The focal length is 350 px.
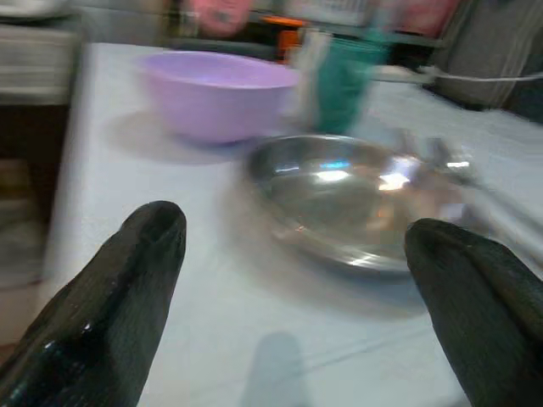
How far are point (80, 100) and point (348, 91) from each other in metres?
0.321

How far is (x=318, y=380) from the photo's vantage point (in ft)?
0.457

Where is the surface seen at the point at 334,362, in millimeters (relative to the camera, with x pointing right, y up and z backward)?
(25, -68, -147)

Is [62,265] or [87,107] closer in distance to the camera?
[62,265]

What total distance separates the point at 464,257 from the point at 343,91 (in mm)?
290

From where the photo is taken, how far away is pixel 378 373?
14.6 cm

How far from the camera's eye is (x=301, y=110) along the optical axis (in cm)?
39.4

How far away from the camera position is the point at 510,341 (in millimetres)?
61

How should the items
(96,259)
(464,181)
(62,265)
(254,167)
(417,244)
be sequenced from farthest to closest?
(464,181)
(254,167)
(62,265)
(417,244)
(96,259)

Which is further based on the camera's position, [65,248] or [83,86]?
[83,86]

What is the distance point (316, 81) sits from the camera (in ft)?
1.157

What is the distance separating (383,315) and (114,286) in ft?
0.482

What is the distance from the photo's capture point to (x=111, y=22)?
3.136 ft

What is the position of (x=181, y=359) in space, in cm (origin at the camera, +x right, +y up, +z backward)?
(-3.8, -6.3, -13.7)

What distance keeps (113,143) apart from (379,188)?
8.84 inches

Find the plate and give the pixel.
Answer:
(356,203)

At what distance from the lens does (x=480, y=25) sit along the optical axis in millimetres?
924

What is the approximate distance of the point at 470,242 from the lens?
0.078 meters
